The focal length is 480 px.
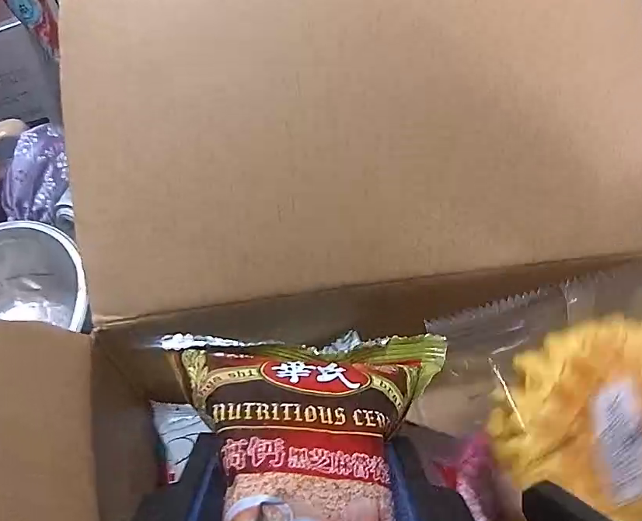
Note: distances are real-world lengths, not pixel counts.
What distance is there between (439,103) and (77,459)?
0.474 feet

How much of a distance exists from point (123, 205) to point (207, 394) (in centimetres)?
5.8

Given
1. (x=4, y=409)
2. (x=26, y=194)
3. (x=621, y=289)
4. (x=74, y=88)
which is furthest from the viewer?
(x=26, y=194)

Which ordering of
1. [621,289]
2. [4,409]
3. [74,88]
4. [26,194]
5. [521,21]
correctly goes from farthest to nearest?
[26,194]
[621,289]
[521,21]
[74,88]
[4,409]

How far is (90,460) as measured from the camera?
0.106 metres

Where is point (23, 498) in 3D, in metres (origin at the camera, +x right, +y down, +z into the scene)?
(-0.068, 0.052, 0.083)

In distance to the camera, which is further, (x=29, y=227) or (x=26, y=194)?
(x=26, y=194)

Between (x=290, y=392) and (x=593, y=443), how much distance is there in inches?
4.34

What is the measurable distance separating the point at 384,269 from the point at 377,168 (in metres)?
0.031

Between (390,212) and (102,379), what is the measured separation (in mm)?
100

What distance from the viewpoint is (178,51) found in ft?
0.398

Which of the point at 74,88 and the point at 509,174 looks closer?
the point at 74,88

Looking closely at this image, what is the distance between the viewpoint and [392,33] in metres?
0.133

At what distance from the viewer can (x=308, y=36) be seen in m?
0.128

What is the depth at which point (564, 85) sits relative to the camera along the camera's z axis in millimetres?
148

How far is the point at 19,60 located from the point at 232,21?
0.183 meters

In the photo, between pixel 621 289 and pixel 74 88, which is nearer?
pixel 74 88

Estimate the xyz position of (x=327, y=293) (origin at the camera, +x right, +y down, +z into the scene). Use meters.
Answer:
(0.002, 0.010, 0.144)

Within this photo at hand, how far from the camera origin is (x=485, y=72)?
5.57 inches

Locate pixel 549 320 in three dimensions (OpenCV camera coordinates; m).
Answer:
(0.089, 0.021, 0.170)

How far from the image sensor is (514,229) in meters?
0.154

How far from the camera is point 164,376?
159 millimetres

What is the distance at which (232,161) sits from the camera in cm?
13.0
